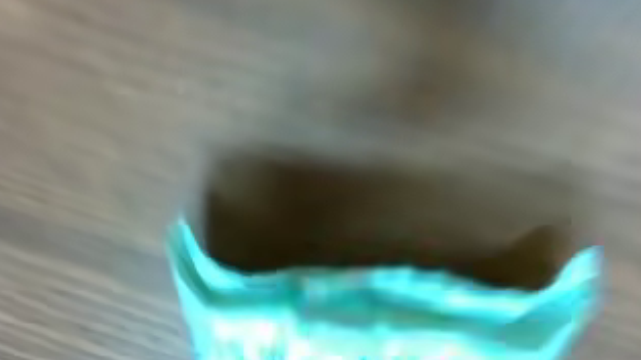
- Pick the farther one: the surface at [502, 17] or the surface at [5, 121].
- The surface at [5, 121].
- Give me the depth of the surface at [537, 23].
- About 12.0 centimetres.
- Estimate how far from the lens the surface at [504, 168] is.
- About 13.0 centimetres.
- Quick one: depth of the surface at [211, 322]?
- About 12.4 centimetres.
- Could you estimate how far the surface at [306, 226] is from the camera?
- About 14.0 centimetres.
